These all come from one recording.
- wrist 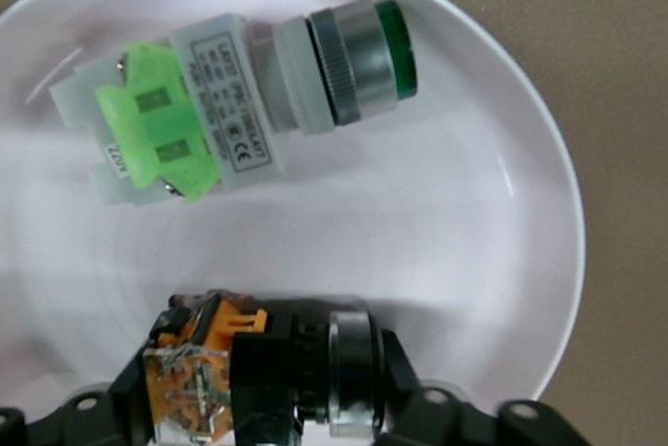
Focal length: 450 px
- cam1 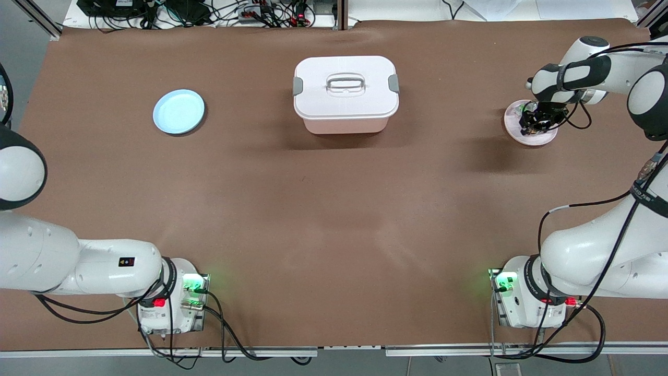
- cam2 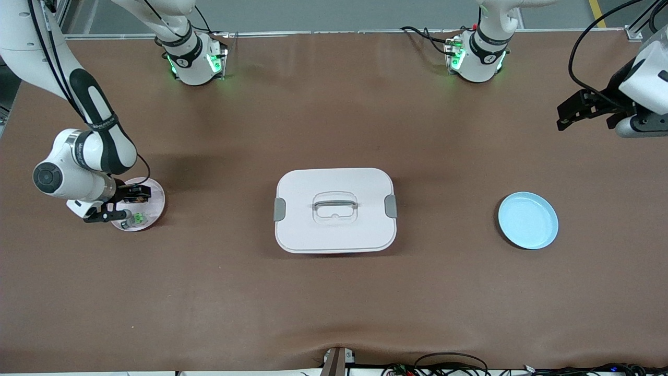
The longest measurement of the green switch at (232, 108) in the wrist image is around 77 millimeters.
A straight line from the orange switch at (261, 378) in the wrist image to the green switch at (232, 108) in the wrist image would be 73 millimeters long.
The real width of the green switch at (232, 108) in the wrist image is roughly 36 millimeters.
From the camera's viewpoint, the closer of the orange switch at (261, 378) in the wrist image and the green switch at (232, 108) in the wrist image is the green switch.
